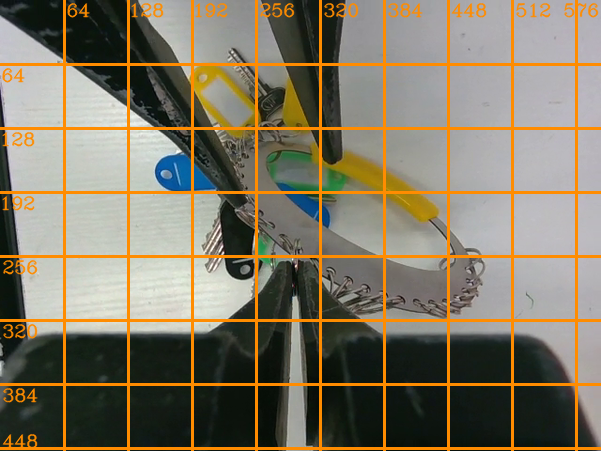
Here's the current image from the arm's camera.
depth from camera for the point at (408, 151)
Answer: 8.6 inches
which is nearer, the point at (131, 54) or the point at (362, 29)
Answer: the point at (131, 54)
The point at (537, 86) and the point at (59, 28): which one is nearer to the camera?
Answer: the point at (59, 28)
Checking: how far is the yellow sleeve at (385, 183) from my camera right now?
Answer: 8.1 inches
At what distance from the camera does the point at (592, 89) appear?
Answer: 8.7 inches
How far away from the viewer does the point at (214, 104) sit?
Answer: 8.2 inches
